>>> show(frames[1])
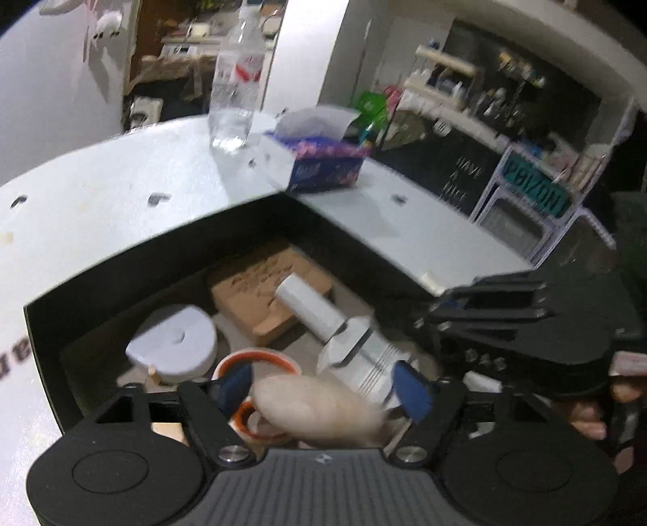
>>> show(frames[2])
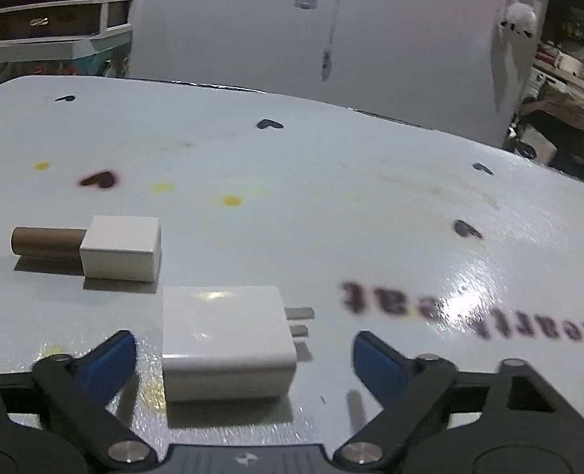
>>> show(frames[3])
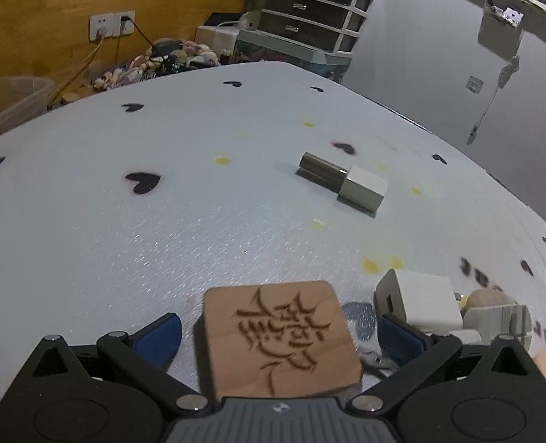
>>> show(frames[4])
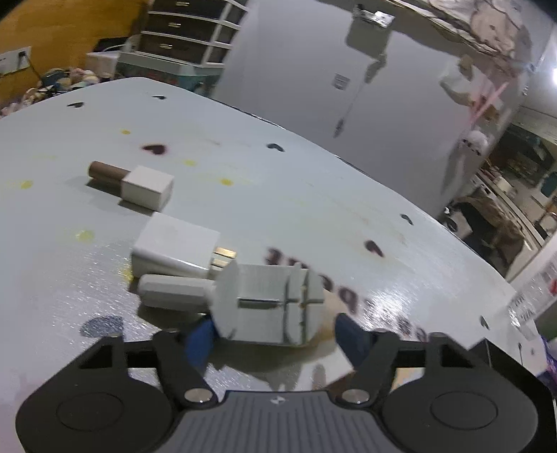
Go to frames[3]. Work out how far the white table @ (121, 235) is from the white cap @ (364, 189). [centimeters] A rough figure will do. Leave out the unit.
20
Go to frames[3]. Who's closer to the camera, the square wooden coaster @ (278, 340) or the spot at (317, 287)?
square wooden coaster @ (278, 340)
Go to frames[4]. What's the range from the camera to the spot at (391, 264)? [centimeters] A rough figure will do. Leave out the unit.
29
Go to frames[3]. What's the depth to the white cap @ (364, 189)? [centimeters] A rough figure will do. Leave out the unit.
25
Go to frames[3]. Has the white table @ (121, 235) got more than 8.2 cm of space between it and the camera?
yep
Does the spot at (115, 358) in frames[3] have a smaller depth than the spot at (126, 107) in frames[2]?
yep
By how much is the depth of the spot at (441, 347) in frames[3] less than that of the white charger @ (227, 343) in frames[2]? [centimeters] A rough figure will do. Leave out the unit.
6
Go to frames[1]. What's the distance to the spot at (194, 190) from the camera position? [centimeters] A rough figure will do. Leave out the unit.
31
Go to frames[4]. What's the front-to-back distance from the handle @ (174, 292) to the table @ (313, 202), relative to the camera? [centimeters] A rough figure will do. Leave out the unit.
19
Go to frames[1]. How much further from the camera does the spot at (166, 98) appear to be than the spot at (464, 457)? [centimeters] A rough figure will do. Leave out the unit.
70
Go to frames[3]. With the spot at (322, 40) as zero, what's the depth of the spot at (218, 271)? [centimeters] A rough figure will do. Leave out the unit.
-67
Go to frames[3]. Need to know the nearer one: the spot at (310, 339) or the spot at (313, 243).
spot at (310, 339)
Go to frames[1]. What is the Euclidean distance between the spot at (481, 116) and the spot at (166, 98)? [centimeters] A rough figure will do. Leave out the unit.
130
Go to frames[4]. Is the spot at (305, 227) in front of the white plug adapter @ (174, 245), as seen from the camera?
nope
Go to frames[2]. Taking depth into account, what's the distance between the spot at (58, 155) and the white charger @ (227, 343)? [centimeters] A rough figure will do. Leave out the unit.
25
